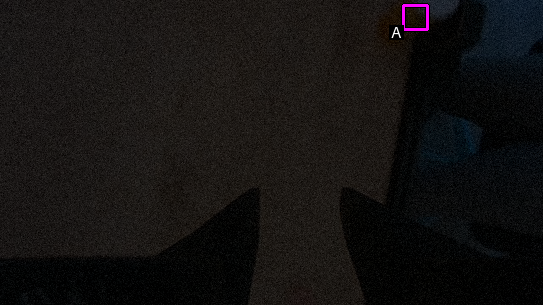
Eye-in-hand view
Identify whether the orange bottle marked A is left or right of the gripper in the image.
right

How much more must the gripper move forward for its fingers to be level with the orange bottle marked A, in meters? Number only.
0.191

